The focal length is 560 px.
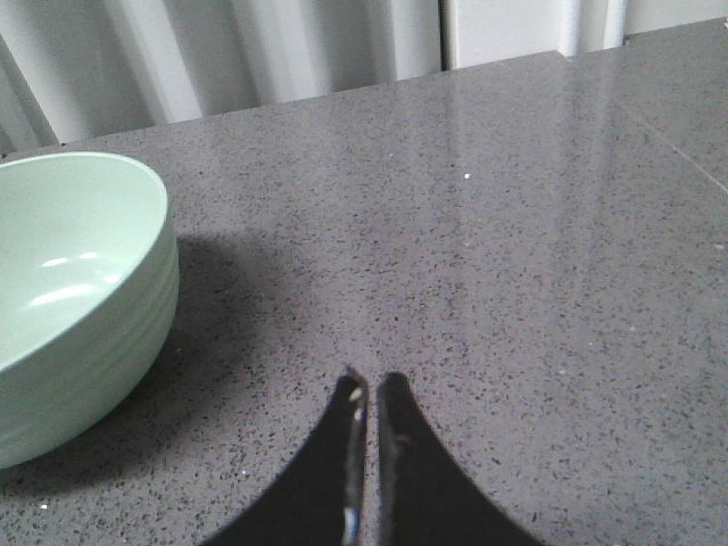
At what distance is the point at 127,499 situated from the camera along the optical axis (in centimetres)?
25.9

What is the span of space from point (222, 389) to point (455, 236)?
181 millimetres

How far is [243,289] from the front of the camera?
368 millimetres

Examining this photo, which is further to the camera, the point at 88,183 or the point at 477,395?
the point at 88,183

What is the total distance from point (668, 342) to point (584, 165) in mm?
181

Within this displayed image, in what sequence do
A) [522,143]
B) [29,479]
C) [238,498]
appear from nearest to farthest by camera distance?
[238,498] < [29,479] < [522,143]

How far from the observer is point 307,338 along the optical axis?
325 mm

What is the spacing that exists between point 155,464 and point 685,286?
29.6 centimetres

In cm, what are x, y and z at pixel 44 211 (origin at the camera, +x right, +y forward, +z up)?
(-20.3, 35.3, 3.1)

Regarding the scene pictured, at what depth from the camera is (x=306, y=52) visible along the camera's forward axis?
59.5 cm

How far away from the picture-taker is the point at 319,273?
370 millimetres

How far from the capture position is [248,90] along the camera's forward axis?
631 mm

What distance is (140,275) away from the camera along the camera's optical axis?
241mm

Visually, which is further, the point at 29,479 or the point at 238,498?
the point at 29,479

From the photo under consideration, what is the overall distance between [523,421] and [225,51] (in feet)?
1.65

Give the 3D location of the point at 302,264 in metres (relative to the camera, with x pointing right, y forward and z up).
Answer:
(-0.046, 0.381, -0.002)

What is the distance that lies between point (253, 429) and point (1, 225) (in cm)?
21.3

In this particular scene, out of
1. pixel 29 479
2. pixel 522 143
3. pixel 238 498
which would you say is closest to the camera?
pixel 238 498

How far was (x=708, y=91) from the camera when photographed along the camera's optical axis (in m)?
0.49

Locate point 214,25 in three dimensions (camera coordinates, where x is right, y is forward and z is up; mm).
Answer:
(-159, 580, 243)

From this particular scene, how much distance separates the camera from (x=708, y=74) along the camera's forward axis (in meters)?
0.52

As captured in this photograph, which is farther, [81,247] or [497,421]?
[81,247]

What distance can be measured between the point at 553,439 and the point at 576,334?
0.219 ft
